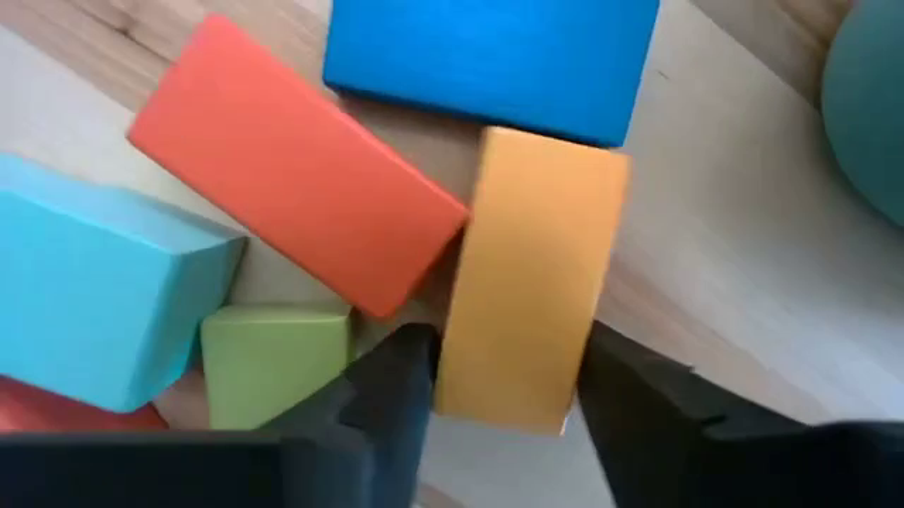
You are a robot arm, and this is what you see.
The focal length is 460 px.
The physical length of the orange-yellow block @ (530,268) comes to roughly 5.6 cm.
The orange-yellow block @ (530,268) is roughly 2.7 cm across.
The orange-yellow block @ (530,268) appears at a camera distance of 8.7 cm.
The light blue block @ (99,302) and the red-orange block @ (298,185) sit about 3.7 cm from each other.
